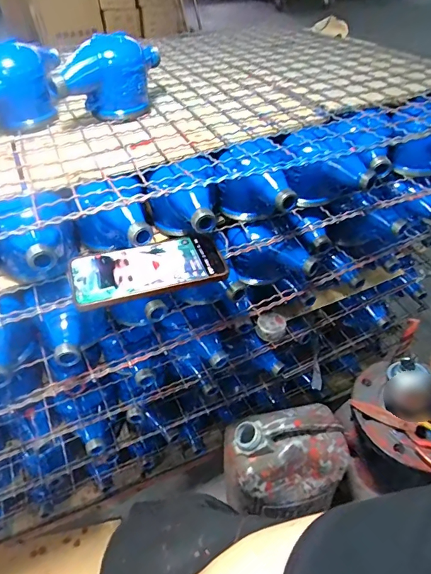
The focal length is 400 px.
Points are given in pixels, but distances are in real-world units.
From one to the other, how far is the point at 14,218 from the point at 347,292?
50.0 centimetres

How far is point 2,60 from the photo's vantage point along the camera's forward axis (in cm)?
46.2

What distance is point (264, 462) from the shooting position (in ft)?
2.067

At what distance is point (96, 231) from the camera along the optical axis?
45.6cm

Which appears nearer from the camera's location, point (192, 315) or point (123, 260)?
point (123, 260)

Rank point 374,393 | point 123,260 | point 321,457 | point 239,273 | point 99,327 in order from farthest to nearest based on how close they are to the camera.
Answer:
point 374,393, point 321,457, point 239,273, point 99,327, point 123,260

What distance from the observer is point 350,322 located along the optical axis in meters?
0.759

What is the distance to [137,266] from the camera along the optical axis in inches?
17.02

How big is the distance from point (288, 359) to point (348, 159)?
1.231ft

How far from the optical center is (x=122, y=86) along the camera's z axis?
0.486 m

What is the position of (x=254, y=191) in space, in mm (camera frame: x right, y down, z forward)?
(45, -112, 463)

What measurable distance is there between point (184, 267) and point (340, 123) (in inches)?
9.95

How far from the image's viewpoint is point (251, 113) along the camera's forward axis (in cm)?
50.8

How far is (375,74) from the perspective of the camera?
1.953 ft

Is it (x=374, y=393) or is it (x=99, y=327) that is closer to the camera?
(x=99, y=327)

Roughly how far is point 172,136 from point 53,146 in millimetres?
139

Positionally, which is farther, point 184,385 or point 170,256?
point 184,385

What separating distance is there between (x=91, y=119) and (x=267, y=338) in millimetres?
392

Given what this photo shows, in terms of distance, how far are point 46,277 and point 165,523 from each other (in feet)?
0.912

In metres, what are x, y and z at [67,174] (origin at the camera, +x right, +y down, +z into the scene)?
(-0.155, -0.118, 0.418)

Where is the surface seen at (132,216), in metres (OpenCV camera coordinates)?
(-0.086, -0.073, 0.413)

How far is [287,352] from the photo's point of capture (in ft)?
2.324

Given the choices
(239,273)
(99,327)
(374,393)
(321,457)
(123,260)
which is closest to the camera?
(123,260)
